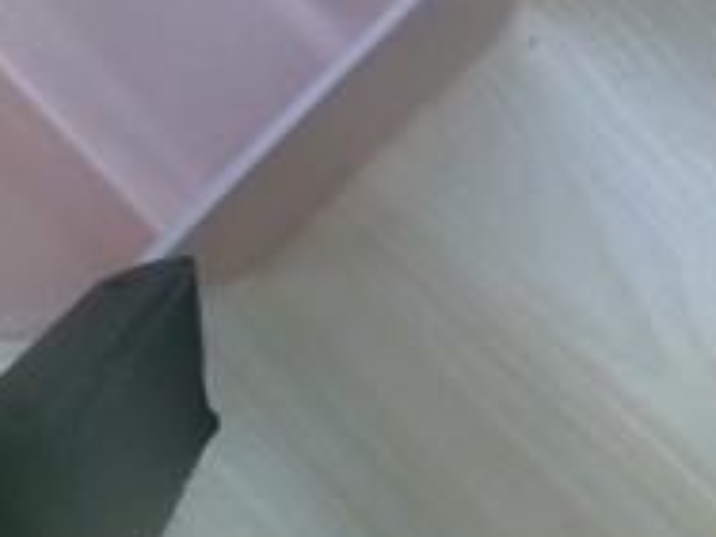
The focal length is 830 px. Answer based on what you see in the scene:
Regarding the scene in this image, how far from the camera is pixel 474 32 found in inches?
8.61

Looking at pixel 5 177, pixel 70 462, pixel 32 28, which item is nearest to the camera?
pixel 70 462

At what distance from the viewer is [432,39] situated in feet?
0.591

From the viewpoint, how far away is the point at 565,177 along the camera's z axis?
0.262 meters

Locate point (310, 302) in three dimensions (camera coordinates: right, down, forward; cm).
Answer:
(-1.5, 1.1, 27.5)

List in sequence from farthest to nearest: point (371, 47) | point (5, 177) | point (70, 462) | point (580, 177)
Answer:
point (580, 177) > point (5, 177) > point (371, 47) > point (70, 462)

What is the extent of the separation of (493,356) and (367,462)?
0.055 m

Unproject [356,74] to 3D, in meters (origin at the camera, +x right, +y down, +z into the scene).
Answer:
(0.000, -0.034, 0.147)

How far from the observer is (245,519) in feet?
0.926

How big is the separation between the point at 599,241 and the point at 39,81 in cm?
19.3

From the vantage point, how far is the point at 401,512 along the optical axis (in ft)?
0.902

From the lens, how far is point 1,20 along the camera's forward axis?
28.4 cm

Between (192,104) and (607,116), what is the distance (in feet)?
0.444

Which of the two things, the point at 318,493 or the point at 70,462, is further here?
the point at 318,493

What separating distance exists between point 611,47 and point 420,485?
15.5 centimetres

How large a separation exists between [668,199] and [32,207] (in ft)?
0.619

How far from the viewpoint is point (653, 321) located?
26.1 cm

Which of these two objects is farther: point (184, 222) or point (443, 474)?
point (443, 474)

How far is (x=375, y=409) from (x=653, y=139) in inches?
4.95

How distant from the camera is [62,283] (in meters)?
0.203

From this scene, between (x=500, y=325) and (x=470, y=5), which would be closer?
(x=470, y=5)

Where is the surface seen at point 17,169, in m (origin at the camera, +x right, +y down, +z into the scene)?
(-0.095, -0.028, 0.240)

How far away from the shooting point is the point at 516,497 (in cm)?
26.9
